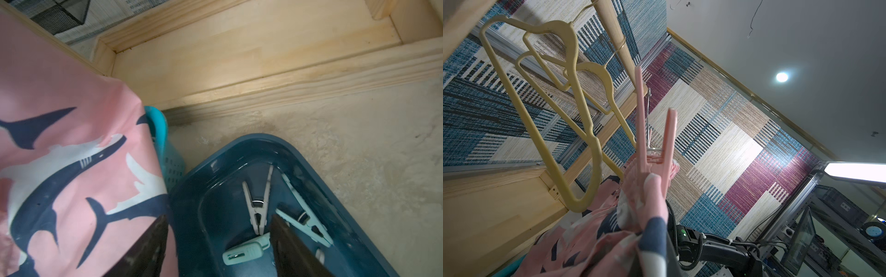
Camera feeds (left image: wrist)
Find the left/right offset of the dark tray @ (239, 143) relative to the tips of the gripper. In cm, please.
For the dark tray @ (239, 143): 2.2cm right.
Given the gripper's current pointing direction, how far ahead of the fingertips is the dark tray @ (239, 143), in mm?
90mm along the approach axis.
